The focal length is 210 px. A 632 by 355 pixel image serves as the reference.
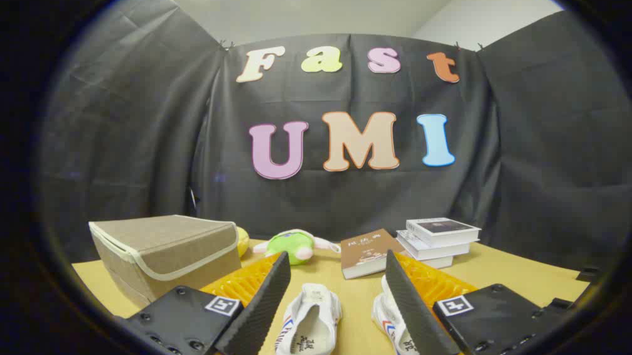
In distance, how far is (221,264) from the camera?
333mm

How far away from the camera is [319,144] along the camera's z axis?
3.240 ft

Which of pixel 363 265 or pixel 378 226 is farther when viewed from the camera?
pixel 378 226

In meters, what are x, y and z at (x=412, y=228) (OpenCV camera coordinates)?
(0.338, 0.214, 0.660)

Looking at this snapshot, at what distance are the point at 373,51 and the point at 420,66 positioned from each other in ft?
0.980

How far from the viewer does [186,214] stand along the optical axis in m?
0.973

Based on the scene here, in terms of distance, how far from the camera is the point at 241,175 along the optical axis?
1023mm

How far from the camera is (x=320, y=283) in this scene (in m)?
0.442

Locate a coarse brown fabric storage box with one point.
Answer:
[165, 252]

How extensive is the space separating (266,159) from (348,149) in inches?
16.15

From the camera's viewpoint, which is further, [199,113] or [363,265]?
[199,113]

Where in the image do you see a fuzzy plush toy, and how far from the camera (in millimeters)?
(294,246), 520 millimeters

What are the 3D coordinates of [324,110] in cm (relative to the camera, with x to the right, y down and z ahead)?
(3.4, -39.0, 99.0)

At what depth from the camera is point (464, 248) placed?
0.433 metres

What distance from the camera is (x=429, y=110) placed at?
91.1cm

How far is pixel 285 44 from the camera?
3.464 ft

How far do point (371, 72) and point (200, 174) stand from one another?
3.747 ft

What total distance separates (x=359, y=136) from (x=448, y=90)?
64.1 centimetres

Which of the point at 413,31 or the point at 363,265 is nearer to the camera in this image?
the point at 363,265
